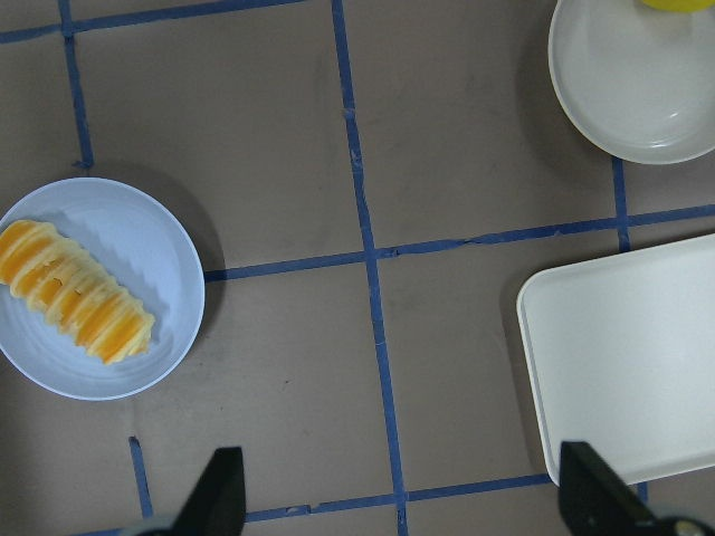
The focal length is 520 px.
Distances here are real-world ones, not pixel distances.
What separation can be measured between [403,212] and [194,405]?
0.272 metres

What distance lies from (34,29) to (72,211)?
0.167 metres

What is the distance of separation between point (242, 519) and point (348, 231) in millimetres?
355

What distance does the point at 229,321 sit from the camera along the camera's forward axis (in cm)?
49.2

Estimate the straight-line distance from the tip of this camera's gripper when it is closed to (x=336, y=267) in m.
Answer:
0.335

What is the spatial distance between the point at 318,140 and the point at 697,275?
0.379 meters

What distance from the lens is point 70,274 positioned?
446 millimetres

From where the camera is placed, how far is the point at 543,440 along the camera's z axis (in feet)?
1.641

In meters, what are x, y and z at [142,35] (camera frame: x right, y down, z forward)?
(-0.196, -0.210, 0.468)

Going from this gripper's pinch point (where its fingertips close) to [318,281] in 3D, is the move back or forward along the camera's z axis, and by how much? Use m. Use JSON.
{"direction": "forward", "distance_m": 0.329}

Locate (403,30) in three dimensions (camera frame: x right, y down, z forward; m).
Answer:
(0.040, -0.215, 0.470)

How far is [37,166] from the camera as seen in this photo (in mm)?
478

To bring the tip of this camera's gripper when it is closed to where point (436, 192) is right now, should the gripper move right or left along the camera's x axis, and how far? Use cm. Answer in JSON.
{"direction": "right", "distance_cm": 5.9}

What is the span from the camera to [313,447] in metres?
0.503

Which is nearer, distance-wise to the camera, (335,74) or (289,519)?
(335,74)

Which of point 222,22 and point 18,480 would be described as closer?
point 222,22

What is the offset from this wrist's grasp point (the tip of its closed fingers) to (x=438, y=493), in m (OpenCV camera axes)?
(0.065, 0.163, 0.348)

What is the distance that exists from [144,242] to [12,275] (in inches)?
4.28

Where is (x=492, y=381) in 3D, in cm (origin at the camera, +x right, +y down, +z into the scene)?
(12.7, 10.9, 49.9)

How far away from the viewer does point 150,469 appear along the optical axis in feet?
1.654

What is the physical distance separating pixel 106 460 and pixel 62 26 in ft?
1.339

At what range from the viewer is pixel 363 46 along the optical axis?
18.52 inches

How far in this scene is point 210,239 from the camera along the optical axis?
485 millimetres

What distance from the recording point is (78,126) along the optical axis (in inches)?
18.70
